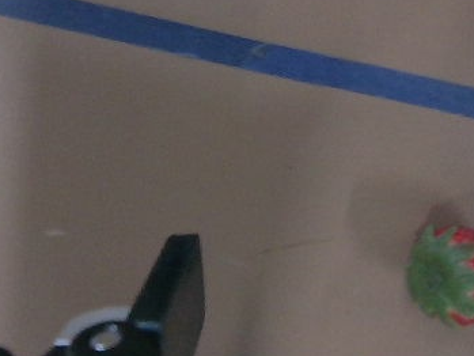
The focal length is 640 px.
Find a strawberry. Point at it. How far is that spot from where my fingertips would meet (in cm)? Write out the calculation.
Where the fingertips would meet: at (366, 264), depth ≈ 15.9 cm
Strawberry: at (455, 276), depth ≈ 19.3 cm
Ahead = object depth - fingertip depth = 19.3 - 15.9 = 3.4 cm
Right of the fingertips ≈ 3.0 cm
Down from the fingertips ≈ 1.2 cm
Total distance = √(ahead² + right² + down²) = √(3.4² + 3.0² + 1.2²) = 4.7 cm
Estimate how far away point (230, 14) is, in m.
0.191
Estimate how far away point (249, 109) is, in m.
0.200
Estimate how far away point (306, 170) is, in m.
0.208
